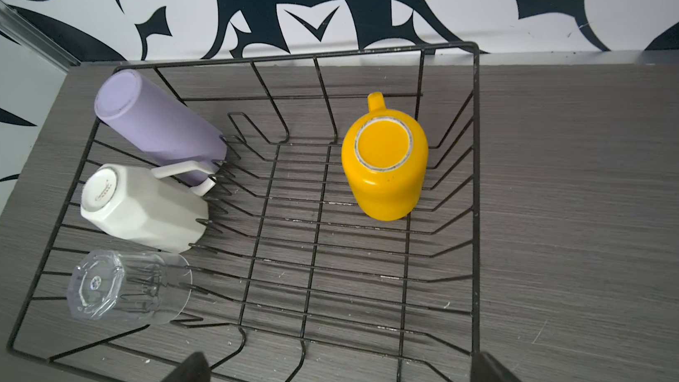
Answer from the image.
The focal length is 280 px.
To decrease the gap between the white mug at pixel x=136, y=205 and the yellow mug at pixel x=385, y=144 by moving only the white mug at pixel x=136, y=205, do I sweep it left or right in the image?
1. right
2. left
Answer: 1
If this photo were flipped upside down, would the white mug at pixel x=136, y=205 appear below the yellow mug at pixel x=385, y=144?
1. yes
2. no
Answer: 2
